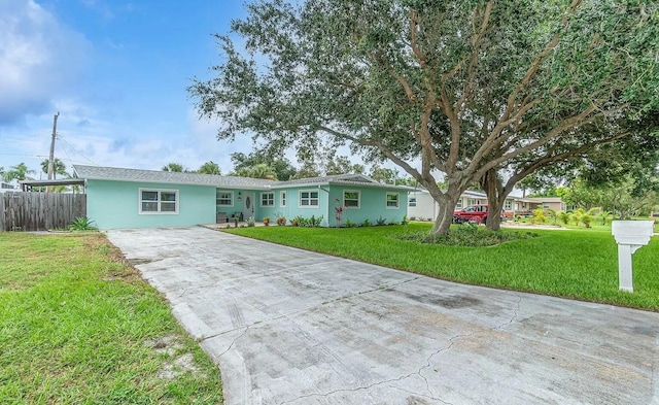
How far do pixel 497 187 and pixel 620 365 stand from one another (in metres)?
13.5

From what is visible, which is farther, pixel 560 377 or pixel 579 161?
pixel 579 161

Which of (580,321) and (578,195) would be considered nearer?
(580,321)

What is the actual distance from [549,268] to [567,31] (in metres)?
4.52

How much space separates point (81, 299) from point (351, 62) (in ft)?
27.7

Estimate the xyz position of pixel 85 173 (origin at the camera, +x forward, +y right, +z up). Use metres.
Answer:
(13.72, -10.86, 1.29)

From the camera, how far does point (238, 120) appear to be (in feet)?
34.9

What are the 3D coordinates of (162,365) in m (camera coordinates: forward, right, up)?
(2.58, -1.41, -1.37)

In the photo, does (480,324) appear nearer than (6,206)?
Yes

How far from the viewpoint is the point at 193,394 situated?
2.22 metres

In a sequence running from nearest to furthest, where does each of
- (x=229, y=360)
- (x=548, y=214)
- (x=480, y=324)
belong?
(x=229, y=360), (x=480, y=324), (x=548, y=214)

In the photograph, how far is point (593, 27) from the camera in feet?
14.3

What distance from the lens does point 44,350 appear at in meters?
2.75

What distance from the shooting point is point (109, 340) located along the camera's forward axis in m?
2.97

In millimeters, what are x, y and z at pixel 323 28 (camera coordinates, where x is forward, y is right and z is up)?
(7730, -142, 4373)

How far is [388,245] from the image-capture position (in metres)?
9.56

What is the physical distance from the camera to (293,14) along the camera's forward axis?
9.30 meters

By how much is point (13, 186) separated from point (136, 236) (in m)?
31.8

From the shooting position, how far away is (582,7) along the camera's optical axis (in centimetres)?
496

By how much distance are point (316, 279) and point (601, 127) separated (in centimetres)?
1119

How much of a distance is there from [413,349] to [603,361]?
161 cm

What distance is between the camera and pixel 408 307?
13.4 ft

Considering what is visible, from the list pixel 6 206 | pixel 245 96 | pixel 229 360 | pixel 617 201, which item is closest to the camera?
pixel 229 360
